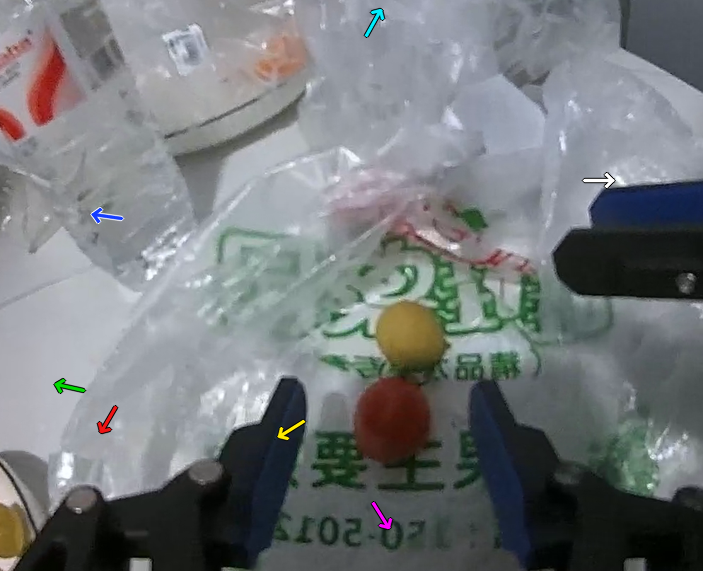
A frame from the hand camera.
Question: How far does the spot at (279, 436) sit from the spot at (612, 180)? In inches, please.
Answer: 7.1 inches

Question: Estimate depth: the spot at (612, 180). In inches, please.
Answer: 6.9 inches

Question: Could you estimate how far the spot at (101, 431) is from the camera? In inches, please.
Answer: 4.7 inches

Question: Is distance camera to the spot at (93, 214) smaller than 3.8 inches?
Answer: no

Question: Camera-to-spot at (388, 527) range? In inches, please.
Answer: 5.0 inches

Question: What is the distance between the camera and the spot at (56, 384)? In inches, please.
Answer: 7.7 inches

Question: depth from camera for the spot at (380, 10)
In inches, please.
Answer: 5.6 inches

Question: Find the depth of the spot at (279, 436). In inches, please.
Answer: 3.8 inches

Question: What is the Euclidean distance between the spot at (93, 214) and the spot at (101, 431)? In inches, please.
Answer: 4.3 inches

